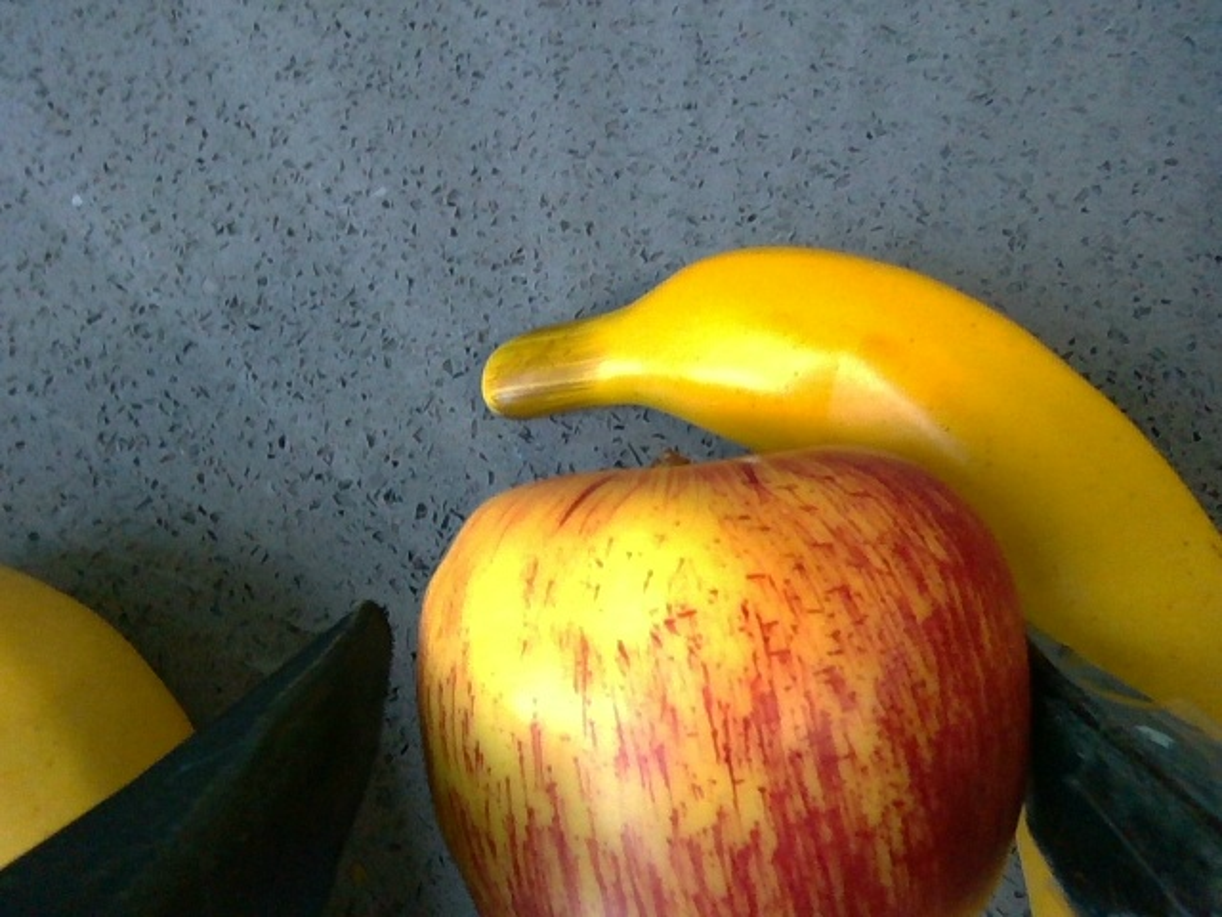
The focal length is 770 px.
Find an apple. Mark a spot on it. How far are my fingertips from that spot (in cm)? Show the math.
Where the fingertips would meet: pixel (676, 630), depth ≈ 10.2 cm
Apple: pixel (718, 686), depth ≈ 6.5 cm
Forward = object depth - fingertip depth = 6.5 - 10.2 = -3.7 cm
Right of the fingertips ≈ 0.0 cm
Down from the fingertips ≈ -0.3 cm
Total distance = √(forward² + right² + down²) = √((-3.7)² + 0.0² + (-0.3)²) = 3.7 cm
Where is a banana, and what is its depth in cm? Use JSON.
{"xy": [778, 348], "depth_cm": 12.4}
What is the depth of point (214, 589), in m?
0.146
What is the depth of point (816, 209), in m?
0.173
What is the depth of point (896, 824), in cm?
6.5
